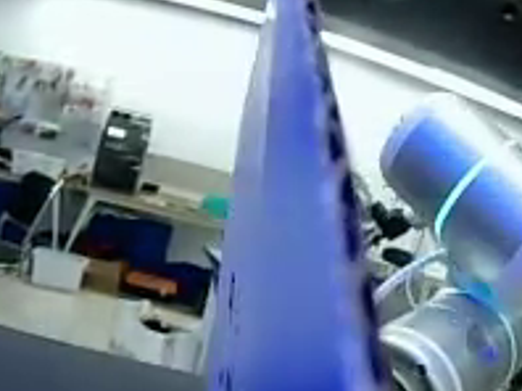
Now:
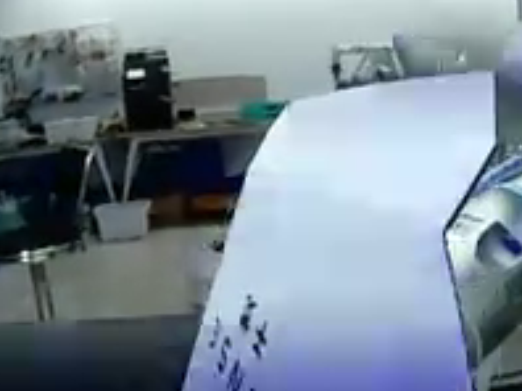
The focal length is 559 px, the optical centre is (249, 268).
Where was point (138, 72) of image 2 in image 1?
[119, 131]
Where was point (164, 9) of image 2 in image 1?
[164, 80]
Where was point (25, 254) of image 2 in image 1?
out of view
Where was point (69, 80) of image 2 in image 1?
[51, 117]
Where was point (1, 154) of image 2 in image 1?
out of view
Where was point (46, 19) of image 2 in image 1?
[50, 51]
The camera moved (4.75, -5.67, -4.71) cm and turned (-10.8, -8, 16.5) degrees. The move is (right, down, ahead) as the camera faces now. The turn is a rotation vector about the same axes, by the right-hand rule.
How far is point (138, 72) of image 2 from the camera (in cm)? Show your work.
Same point in image 1: (119, 131)
Lens distortion: too large to triangulate
Depth ≈ 423.7 cm
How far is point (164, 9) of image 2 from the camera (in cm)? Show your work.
Same point in image 1: (164, 80)
Lens distortion: too large to triangulate
Depth ≈ 455.9 cm
